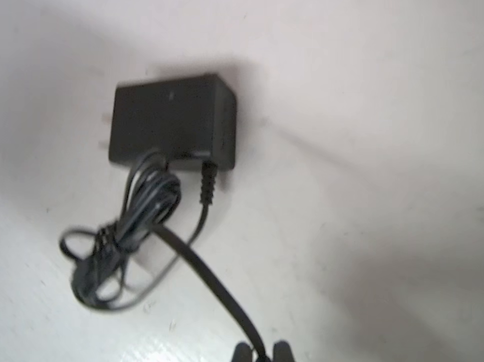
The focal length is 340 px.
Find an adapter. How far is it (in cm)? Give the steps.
Pixel: (176, 116)
Edge pixels: (112, 115), (235, 123)
Size in pixels = sqrt((235 - 112)^2 + (123 - 115)^2) = 123 px
Physical size ≈ 5.4 cm
Distance = focal length * physical size / size in pixels = 340 * 5.4 / 123 = 14.9 cm
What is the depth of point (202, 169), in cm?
14.6
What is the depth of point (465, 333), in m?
0.12
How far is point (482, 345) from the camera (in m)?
0.11
